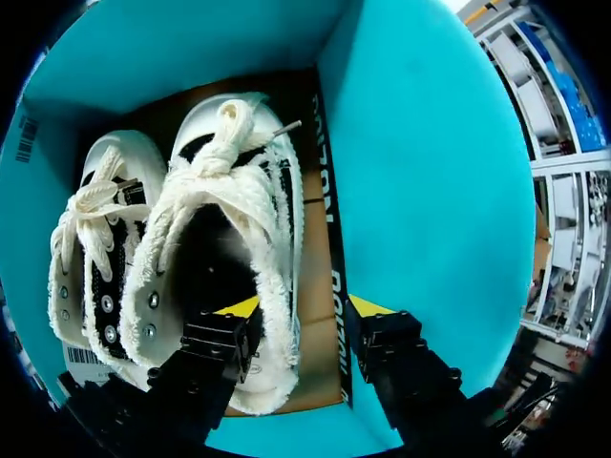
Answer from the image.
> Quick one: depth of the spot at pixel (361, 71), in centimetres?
The depth is 8.9 cm.
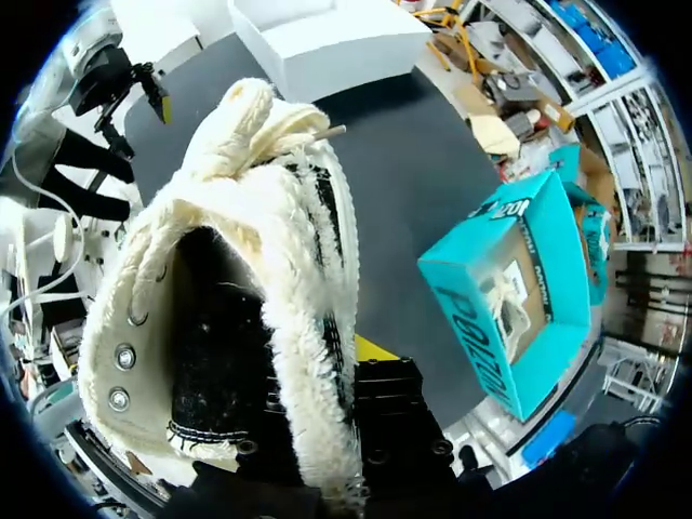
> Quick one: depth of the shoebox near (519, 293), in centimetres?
The depth is 41.7 cm.
